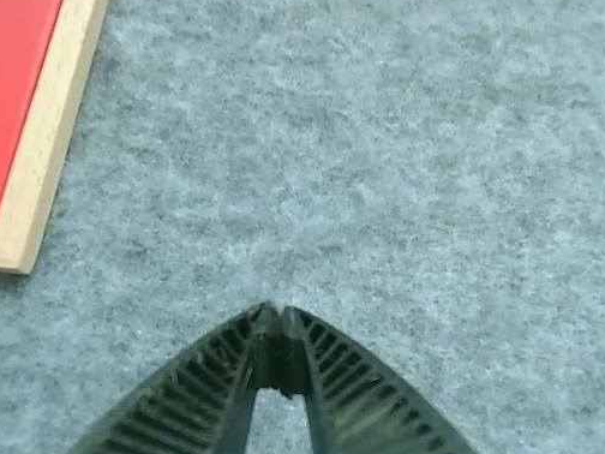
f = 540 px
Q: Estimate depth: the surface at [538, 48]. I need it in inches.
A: Close to 6.9 in.
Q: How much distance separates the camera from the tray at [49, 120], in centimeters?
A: Its depth is about 15.4 cm.
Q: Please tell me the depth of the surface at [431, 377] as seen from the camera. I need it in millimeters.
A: It's roughly 145 mm from the lens.
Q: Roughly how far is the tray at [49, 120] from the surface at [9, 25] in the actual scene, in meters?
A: That's roughly 0.034 m.
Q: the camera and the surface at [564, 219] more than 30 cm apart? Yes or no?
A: no
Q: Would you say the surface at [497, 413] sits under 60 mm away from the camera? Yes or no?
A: no
